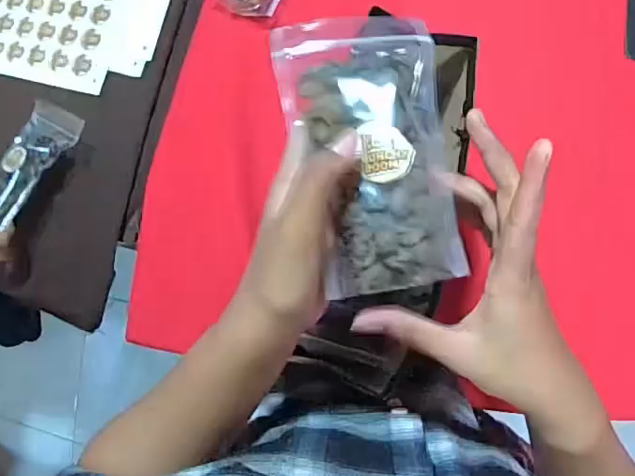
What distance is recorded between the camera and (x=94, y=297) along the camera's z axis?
0.67m

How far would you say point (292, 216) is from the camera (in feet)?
0.96

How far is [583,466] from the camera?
335 mm

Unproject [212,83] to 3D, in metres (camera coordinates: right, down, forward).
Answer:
(-0.121, -0.172, 0.635)

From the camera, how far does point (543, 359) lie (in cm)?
30.7

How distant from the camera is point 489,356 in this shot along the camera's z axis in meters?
0.30

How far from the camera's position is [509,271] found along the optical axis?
0.28 metres

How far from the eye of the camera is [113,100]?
2.267 ft

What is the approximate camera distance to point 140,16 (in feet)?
2.29

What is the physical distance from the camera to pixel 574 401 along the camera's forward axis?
0.32m
